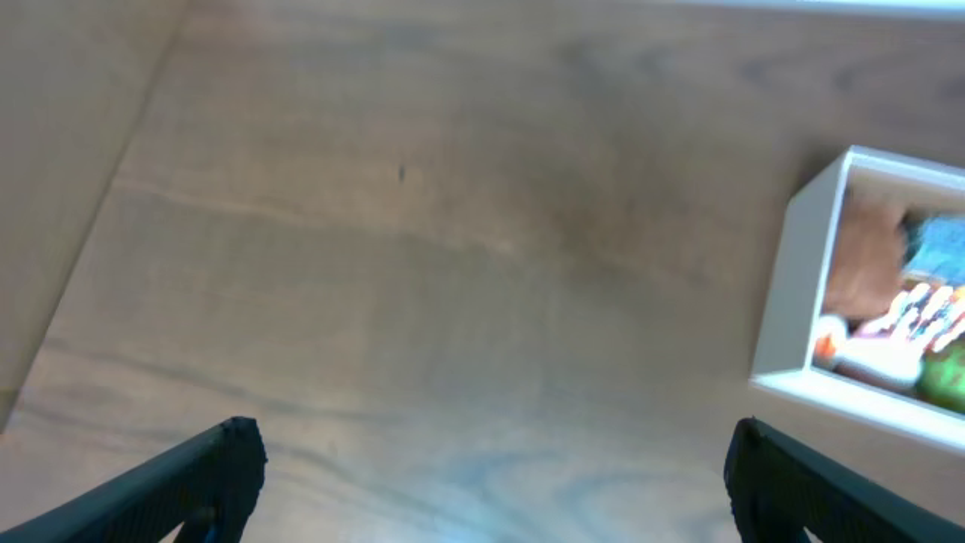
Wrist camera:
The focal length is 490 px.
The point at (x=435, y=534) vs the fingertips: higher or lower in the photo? Lower.
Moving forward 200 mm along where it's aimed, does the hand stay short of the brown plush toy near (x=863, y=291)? Yep.
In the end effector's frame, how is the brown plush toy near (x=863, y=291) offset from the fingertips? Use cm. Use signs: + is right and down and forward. (30.3, 11.3, 27.2)
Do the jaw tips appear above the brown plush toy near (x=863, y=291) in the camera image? Nope.
